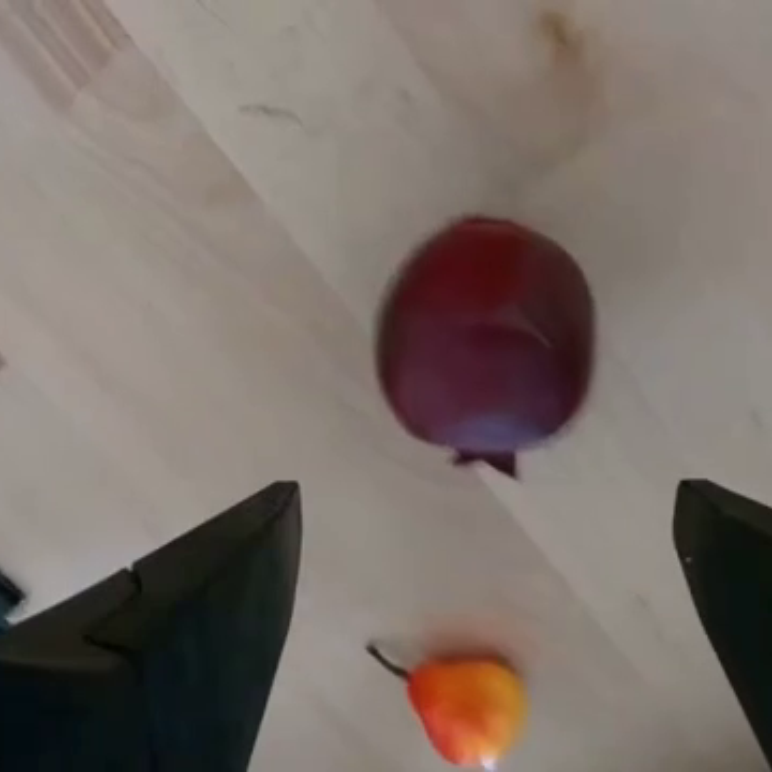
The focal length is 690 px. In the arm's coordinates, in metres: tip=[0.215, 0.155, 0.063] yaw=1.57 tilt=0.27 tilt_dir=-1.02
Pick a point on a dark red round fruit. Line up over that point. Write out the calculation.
Dark red round fruit: at (485, 359)
Where the gripper would land: (507, 419)
Offset right in the picture ~ -0.005 m
Offset up in the picture ~ 0.013 m
Picture right, in the arm's axes = (cos(yaw), sin(yaw)) = (cos(1.57), sin(1.57)) = (0.001, 1.000)
Picture up, in the arm's axes = (-sin(yaw), cos(yaw)) = (-1.000, 0.001)
Move = offset right * picture right + offset up * picture up = -0.005 * (0.001, 1.000) + 0.013 * (-1.000, 0.001) = (-0.013, -0.005) m
New position = tip + move = (0.215, 0.155) + (-0.013, -0.005) = (0.202, 0.150) m
Distance to move = sqrt((-0.013)**2 + (-0.005)**2) = 0.014 m
Already lined up (within 0.02 m)? 0.014 < 0.02, so yes
